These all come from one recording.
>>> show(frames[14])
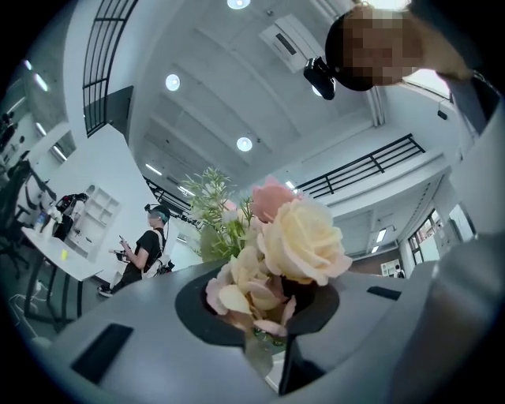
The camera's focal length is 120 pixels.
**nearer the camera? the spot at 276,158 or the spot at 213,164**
The spot at 276,158.

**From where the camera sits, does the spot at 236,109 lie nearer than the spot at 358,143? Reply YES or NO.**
NO.

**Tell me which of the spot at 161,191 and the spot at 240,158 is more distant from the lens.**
The spot at 240,158.

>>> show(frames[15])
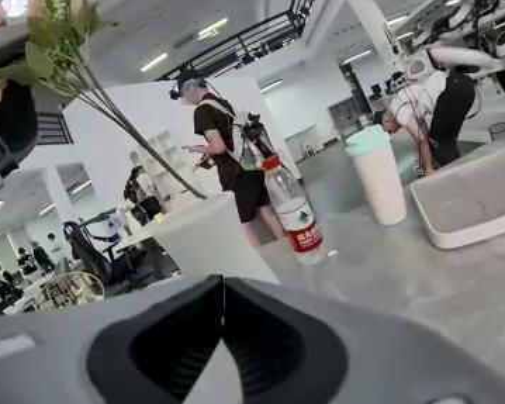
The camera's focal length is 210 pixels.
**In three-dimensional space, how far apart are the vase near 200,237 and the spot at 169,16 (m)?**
7.95 metres.

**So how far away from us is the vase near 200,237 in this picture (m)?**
0.15 metres.

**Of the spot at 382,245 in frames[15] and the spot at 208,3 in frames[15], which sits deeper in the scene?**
The spot at 208,3 in frames[15].

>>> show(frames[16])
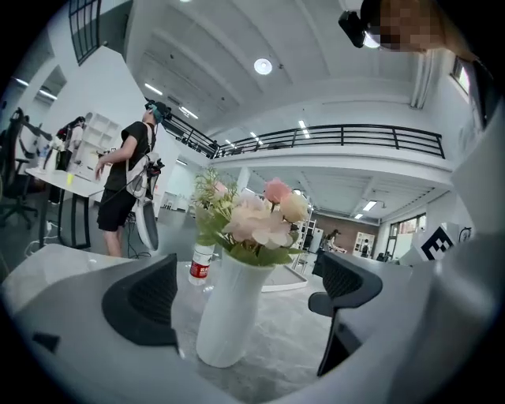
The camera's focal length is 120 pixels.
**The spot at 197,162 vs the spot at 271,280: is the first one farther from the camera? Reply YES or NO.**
YES.

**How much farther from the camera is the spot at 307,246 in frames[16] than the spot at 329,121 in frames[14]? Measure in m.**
2.63 metres.

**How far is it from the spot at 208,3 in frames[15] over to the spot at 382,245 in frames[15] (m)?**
8.17 metres.

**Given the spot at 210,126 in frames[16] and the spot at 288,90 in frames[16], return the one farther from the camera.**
The spot at 210,126 in frames[16].

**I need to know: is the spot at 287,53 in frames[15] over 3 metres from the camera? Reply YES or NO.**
YES.

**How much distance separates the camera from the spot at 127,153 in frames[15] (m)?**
3.54 metres.

